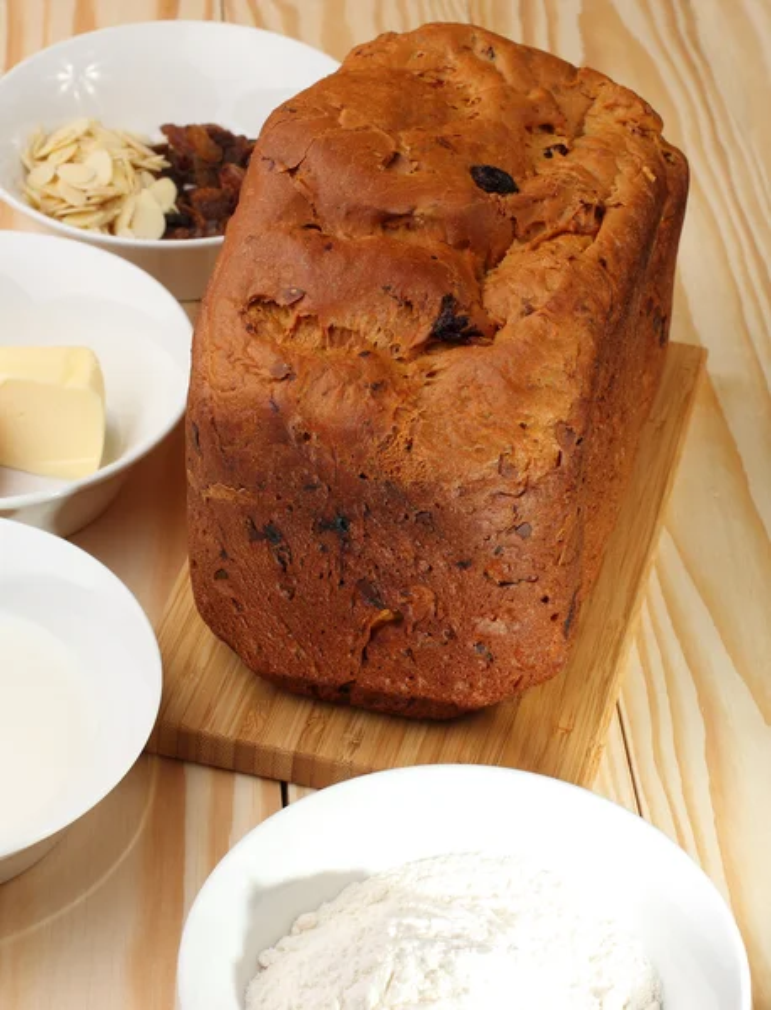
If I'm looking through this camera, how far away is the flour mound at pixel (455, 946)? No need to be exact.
about 25 inches
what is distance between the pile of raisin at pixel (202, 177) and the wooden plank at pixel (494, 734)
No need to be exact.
about 12 inches
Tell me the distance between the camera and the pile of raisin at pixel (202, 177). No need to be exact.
about 38 inches
